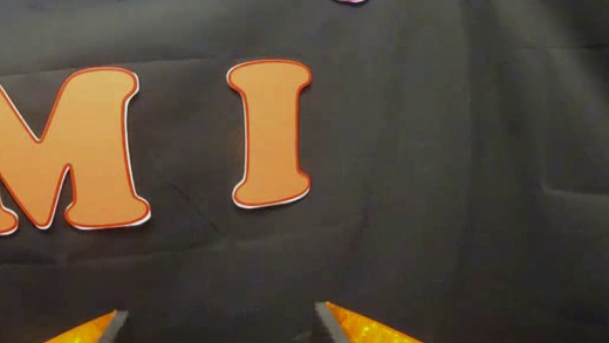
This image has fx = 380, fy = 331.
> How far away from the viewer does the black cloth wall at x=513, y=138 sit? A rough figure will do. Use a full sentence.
Relative to the camera, the black cloth wall at x=513, y=138 sits at a depth of 99 cm.
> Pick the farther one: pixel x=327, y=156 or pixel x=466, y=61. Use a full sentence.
Checking pixel x=327, y=156 against pixel x=466, y=61, the farther from the camera turns out to be pixel x=466, y=61.
